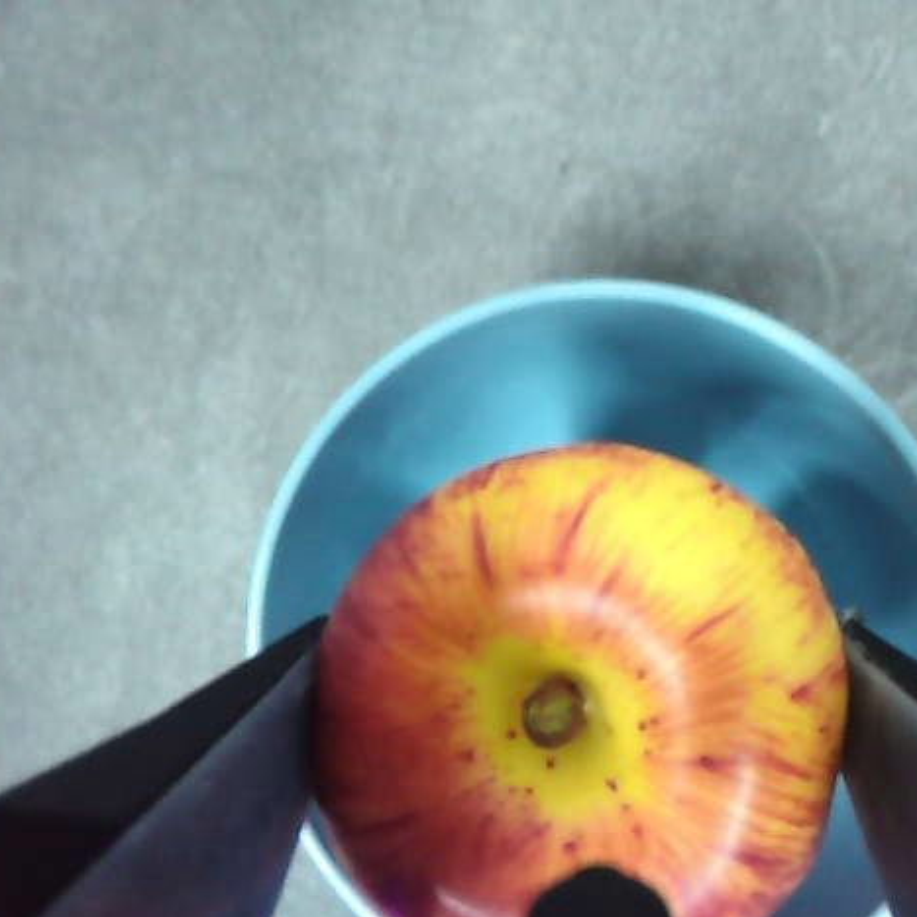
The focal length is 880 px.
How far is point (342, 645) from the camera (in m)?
0.108
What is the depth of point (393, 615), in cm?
10.5
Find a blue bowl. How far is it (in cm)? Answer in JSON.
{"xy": [664, 368], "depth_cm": 17.6}
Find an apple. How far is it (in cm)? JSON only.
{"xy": [582, 668], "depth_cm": 10.1}
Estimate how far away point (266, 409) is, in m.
0.214
